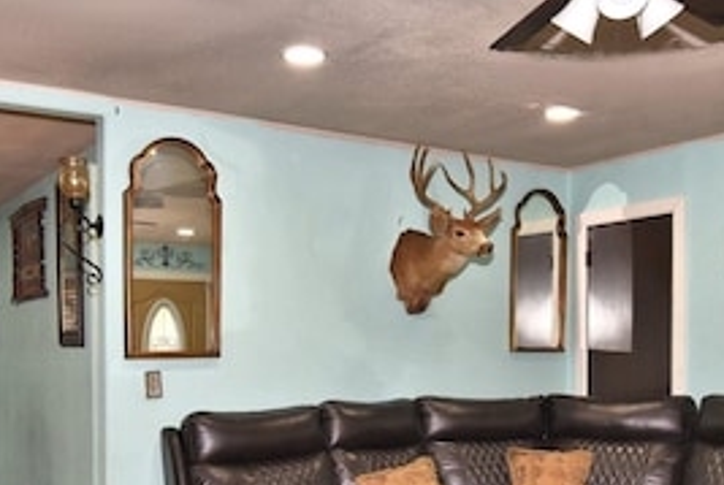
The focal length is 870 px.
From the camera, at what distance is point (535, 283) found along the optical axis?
5.33 m

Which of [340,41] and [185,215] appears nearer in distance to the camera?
[340,41]

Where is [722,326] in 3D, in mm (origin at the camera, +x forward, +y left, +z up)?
(4546, -1926, -456)

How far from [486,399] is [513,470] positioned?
1.93ft

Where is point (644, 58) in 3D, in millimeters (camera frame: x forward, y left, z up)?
(3415, -1083, 689)

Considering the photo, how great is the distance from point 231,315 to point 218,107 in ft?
3.18

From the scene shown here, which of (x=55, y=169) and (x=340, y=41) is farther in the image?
(x=55, y=169)

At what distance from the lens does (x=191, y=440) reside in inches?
147

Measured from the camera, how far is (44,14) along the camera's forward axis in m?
2.97

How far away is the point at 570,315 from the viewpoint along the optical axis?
5.33m

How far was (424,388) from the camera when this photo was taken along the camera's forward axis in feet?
16.0

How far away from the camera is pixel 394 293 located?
4.78 meters

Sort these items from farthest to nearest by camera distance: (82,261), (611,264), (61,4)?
(611,264) → (82,261) → (61,4)

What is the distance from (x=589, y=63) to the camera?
3.47 metres

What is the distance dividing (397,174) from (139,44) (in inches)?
75.2

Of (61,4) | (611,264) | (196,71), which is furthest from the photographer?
(611,264)

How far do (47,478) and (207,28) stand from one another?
3.61 metres

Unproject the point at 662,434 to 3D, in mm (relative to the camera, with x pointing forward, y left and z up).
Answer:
(4300, -1544, -989)

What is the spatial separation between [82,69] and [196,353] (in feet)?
4.35

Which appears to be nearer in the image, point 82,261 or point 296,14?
point 296,14

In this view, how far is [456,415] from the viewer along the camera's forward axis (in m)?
4.44

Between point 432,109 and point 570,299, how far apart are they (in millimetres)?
1808

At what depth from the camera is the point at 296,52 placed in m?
3.33
